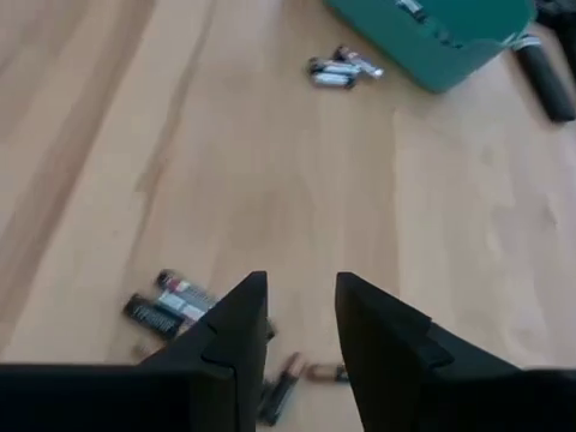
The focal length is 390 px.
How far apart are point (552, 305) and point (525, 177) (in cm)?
13.8

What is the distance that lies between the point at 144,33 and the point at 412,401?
1.094 ft

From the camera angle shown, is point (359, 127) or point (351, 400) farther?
point (359, 127)

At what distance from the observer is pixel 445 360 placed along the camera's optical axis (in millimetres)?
62

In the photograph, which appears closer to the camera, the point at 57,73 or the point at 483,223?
the point at 57,73

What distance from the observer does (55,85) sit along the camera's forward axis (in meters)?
0.26

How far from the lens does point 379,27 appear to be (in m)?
0.40

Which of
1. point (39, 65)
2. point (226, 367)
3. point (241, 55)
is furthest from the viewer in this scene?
point (241, 55)

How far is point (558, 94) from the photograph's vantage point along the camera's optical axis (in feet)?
1.60

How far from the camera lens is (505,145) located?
0.43 metres

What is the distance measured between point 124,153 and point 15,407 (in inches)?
9.71

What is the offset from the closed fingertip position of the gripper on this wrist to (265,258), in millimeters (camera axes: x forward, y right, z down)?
(153, -20, 10)

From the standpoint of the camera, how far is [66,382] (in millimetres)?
33

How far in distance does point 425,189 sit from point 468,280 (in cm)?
8.5

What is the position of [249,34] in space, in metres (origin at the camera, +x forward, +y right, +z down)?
(0.355, -0.036, -0.167)

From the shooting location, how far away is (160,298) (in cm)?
21.9

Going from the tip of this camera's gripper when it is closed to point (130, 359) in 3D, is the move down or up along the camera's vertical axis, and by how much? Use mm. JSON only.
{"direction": "down", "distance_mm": 59}

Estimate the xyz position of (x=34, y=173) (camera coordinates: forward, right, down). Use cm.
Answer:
(22.8, -15.6, -2.6)

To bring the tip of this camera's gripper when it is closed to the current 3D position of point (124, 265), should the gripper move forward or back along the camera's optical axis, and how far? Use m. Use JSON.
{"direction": "forward", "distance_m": 0.115}

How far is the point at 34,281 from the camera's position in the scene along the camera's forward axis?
0.20 metres

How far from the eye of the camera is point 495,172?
40.0 cm

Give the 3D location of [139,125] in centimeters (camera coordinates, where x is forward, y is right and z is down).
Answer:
(27.1, -10.6, -6.4)

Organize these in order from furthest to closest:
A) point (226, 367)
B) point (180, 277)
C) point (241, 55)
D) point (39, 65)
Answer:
point (241, 55) > point (39, 65) > point (180, 277) > point (226, 367)

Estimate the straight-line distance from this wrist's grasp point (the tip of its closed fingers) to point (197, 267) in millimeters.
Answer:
146

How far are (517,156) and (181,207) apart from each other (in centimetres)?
36.5

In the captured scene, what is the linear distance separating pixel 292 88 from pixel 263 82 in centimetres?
2.7
